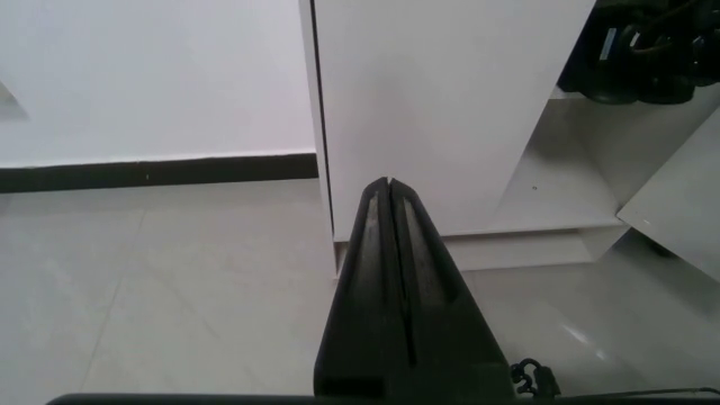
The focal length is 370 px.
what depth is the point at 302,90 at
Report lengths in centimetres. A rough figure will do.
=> about 54 cm
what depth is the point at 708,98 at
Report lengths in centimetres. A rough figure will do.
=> about 36 cm
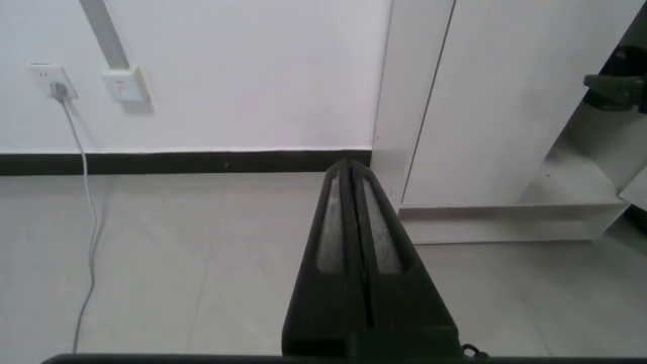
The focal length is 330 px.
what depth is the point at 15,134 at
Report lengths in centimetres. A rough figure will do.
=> about 66 cm
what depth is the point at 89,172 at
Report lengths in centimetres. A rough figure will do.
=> about 72 cm
